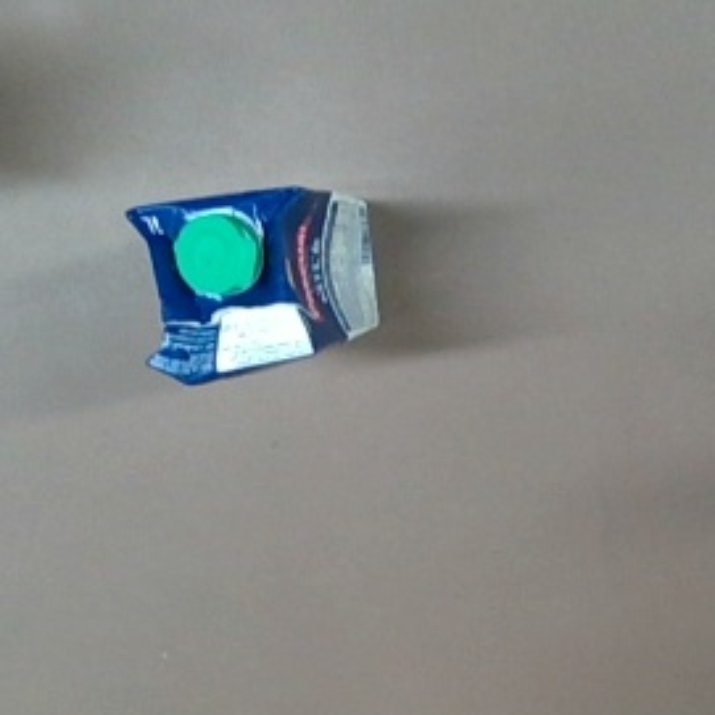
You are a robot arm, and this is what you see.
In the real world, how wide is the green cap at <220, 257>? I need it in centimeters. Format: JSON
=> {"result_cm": 3.4}
